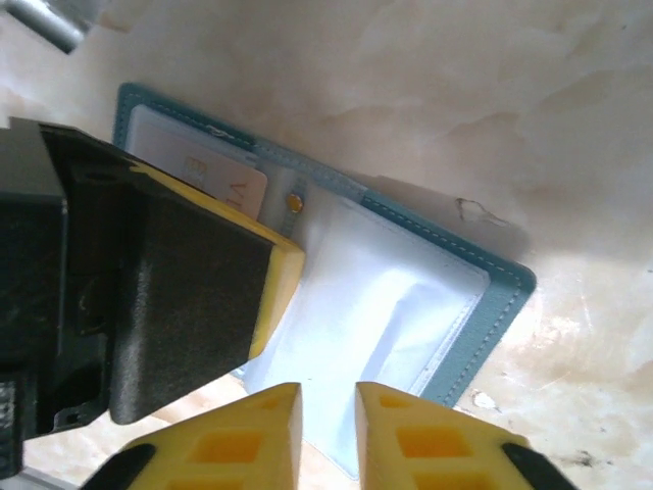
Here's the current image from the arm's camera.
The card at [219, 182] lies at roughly 6 in from the camera.
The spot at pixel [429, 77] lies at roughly 5 in from the camera.
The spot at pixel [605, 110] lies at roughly 4 in from the camera.
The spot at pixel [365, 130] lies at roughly 5 in from the camera.
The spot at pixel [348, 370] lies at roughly 6 in from the camera.
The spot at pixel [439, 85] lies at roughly 5 in from the camera.
